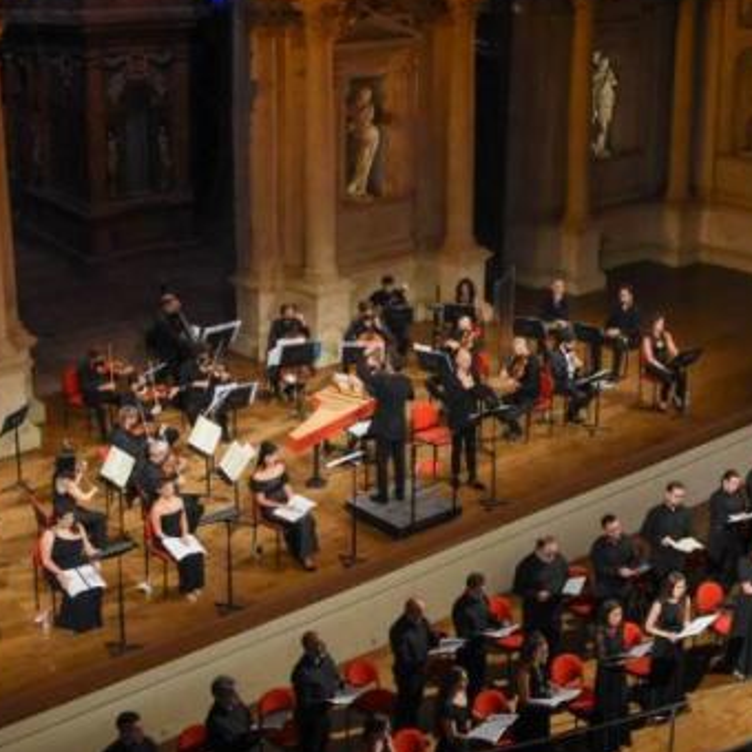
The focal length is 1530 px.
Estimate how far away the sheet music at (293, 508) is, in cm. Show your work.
Edge pixels: (280, 519), (308, 497)
Real span ≈ 33.3 cm
Apparent span = √((308 − 280)² + (519 − 497)²) = 36 px
Distance = focal length × real span / apparent span = 1530 × 33.3 / 36 = 1415.2 cm
